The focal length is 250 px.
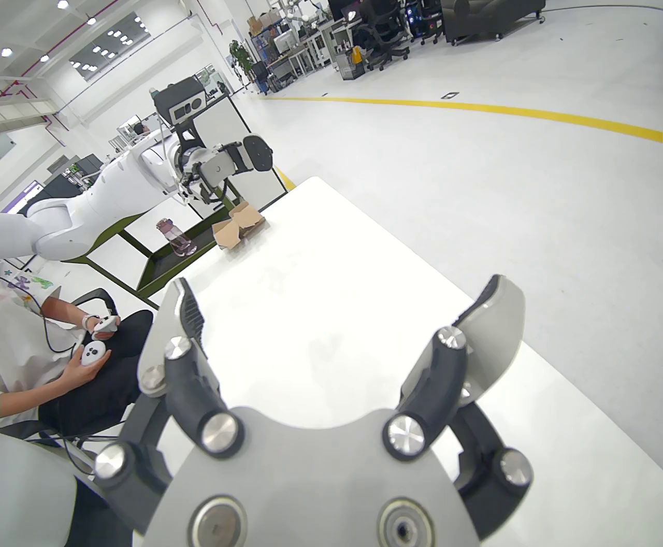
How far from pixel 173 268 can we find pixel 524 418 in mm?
1204

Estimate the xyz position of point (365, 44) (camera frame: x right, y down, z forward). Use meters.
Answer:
(0.448, -2.849, 3.234)

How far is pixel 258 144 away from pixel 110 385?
0.799 m

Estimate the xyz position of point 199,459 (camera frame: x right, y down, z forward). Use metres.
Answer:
(-0.030, 0.046, 0.051)

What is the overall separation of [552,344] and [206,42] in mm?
6413

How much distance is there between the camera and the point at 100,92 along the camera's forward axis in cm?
411.7

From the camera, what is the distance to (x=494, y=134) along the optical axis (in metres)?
1.519

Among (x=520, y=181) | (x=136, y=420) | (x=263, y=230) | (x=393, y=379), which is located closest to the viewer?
(x=136, y=420)

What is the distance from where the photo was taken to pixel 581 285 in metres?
0.788

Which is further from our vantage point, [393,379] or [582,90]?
[582,90]

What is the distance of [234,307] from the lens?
53.0 centimetres

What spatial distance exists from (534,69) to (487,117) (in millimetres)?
784

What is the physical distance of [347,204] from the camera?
57.6 centimetres

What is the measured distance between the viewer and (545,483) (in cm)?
18.3

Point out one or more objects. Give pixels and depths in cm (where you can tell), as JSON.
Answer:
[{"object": "pinkish clear bottle", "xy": [175, 236]}, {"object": "pale grey floor", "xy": [466, 207], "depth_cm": 123.3}]

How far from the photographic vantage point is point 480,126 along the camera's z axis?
5.373 feet

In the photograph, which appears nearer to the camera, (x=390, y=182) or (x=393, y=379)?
(x=393, y=379)

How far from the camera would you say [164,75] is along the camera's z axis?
4.370 m
